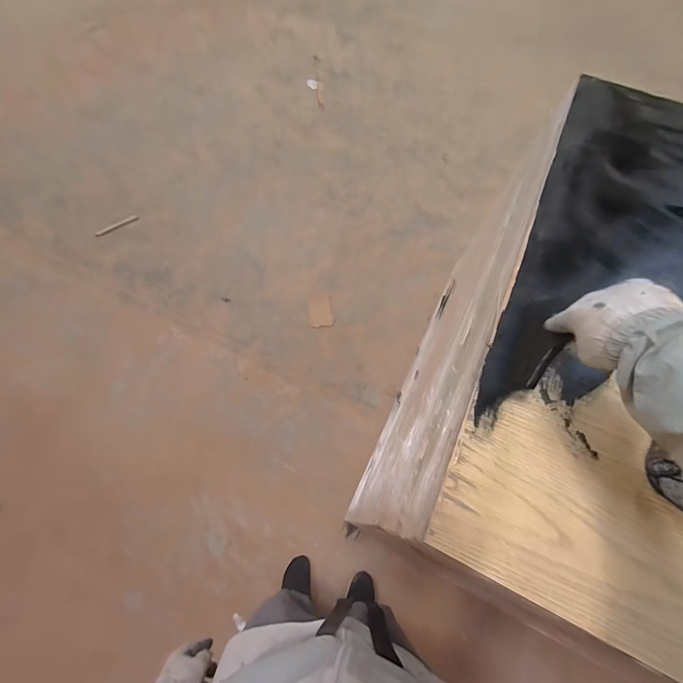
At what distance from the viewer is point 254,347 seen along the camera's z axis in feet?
5.208

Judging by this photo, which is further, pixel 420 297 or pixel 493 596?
pixel 420 297

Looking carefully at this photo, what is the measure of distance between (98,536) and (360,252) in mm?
1645

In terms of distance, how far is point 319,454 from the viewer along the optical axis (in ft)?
4.608

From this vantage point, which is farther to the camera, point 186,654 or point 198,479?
point 198,479

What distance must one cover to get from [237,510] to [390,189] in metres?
1.794

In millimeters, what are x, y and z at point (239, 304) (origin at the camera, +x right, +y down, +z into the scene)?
(-498, -181, 1659)

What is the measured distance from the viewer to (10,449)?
1313mm

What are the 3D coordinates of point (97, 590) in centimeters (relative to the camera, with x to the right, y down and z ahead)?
(-87.2, 88.9, 121.8)

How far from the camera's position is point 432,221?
6.089 feet

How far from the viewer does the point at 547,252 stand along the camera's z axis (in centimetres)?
64.5

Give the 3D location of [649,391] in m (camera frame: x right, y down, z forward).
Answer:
(0.291, 0.048, 0.323)

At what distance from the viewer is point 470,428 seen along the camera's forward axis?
49.1cm

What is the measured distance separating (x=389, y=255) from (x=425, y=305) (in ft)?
1.148

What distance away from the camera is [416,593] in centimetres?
121.2

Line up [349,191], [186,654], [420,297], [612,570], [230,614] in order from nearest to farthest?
1. [612,570]
2. [186,654]
3. [230,614]
4. [420,297]
5. [349,191]

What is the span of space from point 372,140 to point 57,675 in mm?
2689

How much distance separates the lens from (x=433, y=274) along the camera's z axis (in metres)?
1.728

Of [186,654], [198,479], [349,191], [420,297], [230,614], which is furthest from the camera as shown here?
[349,191]

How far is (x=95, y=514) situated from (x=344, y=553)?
0.947m

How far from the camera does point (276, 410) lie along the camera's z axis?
1478 mm

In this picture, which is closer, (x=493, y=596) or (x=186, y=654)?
(x=186, y=654)

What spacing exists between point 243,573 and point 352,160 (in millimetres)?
2074
